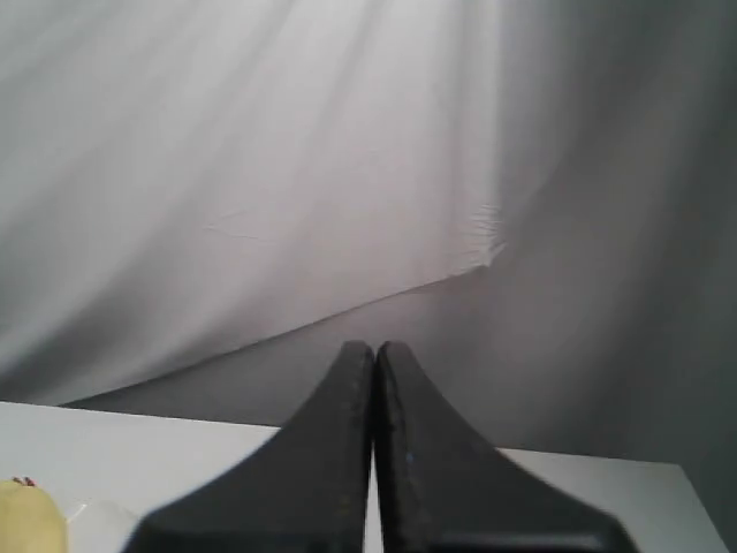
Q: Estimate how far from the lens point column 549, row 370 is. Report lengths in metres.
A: 0.972 m
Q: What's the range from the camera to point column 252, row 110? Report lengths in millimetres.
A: 924 mm
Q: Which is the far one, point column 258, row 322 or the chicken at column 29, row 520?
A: Point column 258, row 322
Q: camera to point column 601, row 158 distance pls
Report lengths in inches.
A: 34.2 in
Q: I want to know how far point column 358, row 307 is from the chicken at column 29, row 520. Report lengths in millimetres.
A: 579 mm
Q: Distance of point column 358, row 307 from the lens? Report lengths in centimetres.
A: 99.3 cm
